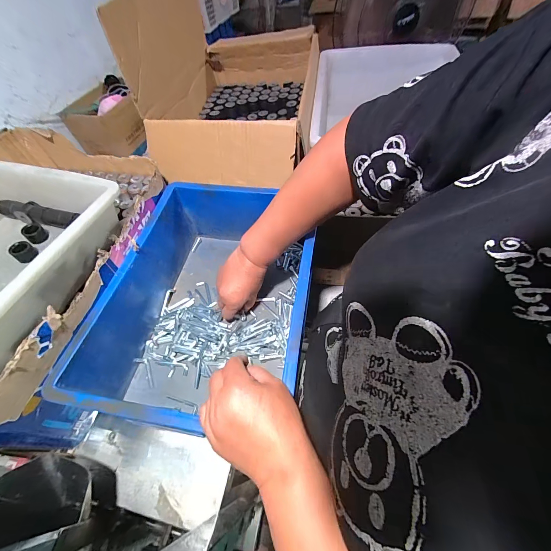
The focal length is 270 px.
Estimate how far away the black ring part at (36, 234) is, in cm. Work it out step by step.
Edge pixels: (21, 233), (49, 233)
Physical size ≈ 4.6 cm
Size in the image = 49 − 21 = 28 px
Distance from the camera = focal length × physical size / size in the image = 270 × 4.6 / 28 = 44.4 cm
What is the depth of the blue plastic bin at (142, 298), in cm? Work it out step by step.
Edge pixels: (43, 383), (295, 381)
Physical size ≈ 43.0 cm
Size in the image = √((295 − 43)² + (383 − 381)²) = 252 px
Distance from the camera = focal length × physical size / size in the image = 270 × 43.0 / 252 = 46.1 cm
